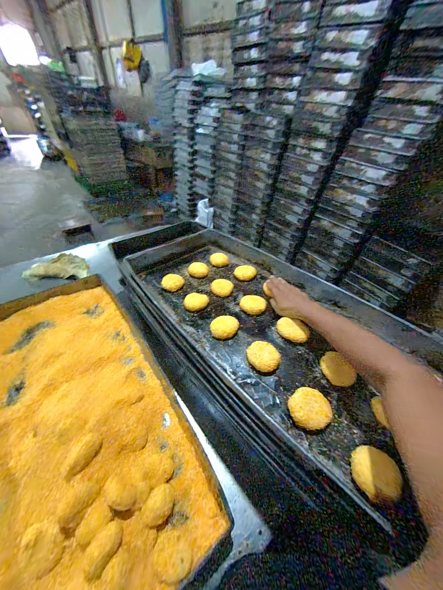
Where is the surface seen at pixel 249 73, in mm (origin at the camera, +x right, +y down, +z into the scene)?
(201, -1612, 1485)

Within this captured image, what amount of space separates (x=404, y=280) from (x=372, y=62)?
1.108 m

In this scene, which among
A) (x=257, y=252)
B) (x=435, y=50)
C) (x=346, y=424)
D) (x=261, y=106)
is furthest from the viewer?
(x=261, y=106)

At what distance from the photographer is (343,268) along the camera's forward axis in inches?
54.46

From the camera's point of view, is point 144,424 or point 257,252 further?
point 257,252

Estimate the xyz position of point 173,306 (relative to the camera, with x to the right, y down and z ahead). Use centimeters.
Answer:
(-13.1, 3.1, 56.2)

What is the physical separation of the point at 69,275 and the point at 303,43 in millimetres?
1730

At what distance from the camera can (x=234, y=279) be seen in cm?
64.5

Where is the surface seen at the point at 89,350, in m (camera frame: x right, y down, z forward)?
(-0.388, 0.163, 0.603)

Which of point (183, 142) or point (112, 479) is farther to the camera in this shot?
point (183, 142)

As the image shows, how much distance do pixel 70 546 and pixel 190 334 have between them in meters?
0.398

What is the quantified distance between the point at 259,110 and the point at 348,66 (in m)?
0.663

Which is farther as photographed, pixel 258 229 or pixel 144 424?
pixel 258 229

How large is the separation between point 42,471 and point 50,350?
12.28 inches

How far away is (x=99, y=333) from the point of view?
25.55 inches

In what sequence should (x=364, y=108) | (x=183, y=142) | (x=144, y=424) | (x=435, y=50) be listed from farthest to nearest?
(x=183, y=142) → (x=364, y=108) → (x=435, y=50) → (x=144, y=424)

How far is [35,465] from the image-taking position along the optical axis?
394 mm

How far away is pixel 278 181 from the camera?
158.3 cm

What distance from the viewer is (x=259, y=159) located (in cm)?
163.0

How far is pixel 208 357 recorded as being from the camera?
438 mm

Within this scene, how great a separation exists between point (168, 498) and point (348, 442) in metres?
0.345

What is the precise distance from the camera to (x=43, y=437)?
1.335 ft

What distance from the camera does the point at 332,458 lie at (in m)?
0.320
